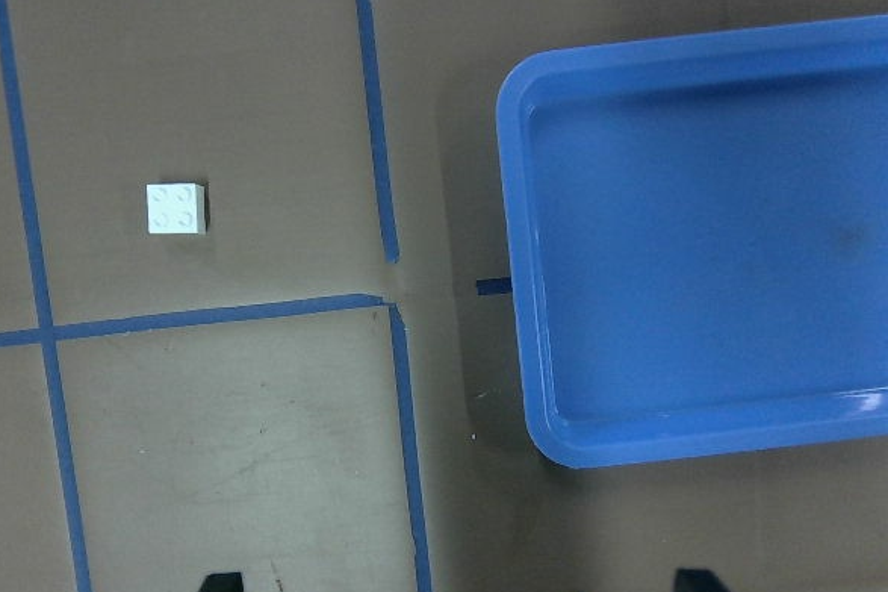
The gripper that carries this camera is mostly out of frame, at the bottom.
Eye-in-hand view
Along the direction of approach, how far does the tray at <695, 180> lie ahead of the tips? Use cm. about 32.4 cm
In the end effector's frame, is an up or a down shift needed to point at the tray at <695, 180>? up
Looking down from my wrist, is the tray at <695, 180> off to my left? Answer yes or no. no
